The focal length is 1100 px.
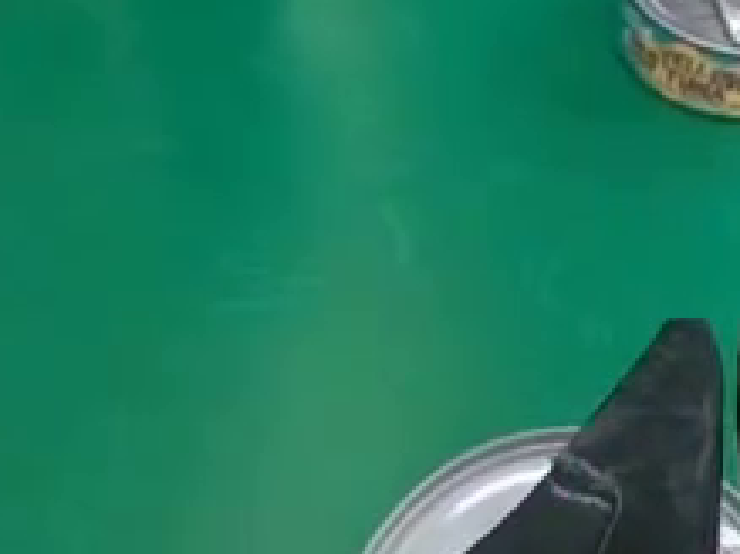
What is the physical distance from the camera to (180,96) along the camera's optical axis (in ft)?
1.205

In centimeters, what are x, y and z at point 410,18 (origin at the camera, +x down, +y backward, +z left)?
(-8.8, -37.8, -1.4)

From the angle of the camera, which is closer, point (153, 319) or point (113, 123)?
point (153, 319)

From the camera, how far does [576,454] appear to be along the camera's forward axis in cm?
7.6

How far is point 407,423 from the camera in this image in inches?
11.70

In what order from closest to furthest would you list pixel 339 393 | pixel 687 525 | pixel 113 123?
pixel 687 525 < pixel 339 393 < pixel 113 123

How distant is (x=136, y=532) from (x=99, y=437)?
28 millimetres

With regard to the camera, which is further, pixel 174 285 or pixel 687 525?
pixel 174 285

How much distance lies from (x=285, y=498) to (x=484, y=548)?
23.0 cm

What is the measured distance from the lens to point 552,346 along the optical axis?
30.4 centimetres

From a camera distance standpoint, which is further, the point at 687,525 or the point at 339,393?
the point at 339,393

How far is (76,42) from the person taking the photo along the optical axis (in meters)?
0.384

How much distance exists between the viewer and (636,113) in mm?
346

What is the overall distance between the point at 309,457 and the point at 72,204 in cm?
11.0

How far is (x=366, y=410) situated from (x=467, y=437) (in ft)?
0.092

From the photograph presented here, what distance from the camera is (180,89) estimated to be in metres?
0.369

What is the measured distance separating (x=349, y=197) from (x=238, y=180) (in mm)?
34

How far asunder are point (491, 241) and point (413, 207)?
0.026 meters

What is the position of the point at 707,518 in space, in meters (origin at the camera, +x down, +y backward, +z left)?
(0.015, -0.066, -0.021)

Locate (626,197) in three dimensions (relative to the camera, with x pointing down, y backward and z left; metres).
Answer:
(-0.024, -0.328, -0.078)

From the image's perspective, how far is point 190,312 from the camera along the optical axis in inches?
12.74

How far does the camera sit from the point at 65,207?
34.7 centimetres

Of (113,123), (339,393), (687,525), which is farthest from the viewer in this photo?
(113,123)
